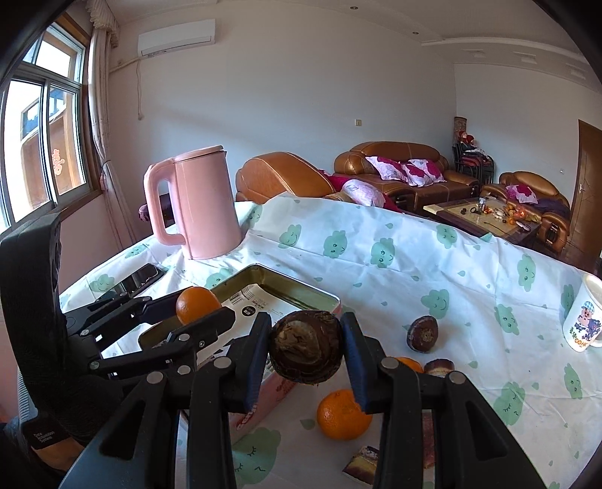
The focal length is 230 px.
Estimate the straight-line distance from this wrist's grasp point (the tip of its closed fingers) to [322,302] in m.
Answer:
0.15

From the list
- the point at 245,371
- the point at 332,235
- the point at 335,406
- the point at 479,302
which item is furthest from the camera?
the point at 332,235

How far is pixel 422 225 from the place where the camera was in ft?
1.23

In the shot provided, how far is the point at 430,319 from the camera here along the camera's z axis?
22.5cm

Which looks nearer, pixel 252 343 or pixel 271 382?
pixel 252 343

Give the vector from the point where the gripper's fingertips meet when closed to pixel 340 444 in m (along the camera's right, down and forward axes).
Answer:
(0.030, 0.122, 0.020)

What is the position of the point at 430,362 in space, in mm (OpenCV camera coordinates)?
(124, 102, 186)

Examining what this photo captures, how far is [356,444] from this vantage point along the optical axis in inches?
5.80

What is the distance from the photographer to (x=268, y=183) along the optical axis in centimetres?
139.6

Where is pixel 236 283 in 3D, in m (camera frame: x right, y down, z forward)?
(-0.094, 0.034, 0.311)

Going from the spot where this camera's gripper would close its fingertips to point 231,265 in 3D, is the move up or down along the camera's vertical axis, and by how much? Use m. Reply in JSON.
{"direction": "up", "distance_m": 0.026}

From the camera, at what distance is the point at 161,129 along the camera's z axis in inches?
65.59

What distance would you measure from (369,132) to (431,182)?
1031mm

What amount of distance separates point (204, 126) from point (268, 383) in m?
2.40

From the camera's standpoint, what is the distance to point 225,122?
192.8 cm

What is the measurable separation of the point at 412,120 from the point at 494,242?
137.31 inches

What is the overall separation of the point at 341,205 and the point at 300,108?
2312 millimetres

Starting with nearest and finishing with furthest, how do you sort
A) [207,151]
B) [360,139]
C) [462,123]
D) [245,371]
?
[245,371]
[207,151]
[360,139]
[462,123]

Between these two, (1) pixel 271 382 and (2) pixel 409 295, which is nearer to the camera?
(1) pixel 271 382

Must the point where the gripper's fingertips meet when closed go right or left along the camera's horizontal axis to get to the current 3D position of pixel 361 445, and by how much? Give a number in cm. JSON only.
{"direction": "right", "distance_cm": 4.8}

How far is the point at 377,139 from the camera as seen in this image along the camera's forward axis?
2.71 metres

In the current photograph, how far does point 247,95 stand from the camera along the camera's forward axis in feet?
6.17

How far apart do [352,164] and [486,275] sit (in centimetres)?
236.4

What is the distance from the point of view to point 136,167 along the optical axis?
5.612ft

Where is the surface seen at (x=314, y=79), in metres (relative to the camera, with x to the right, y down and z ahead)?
(0.117, -2.059, 2.050)

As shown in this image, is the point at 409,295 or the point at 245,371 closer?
the point at 245,371

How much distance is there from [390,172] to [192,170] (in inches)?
88.44
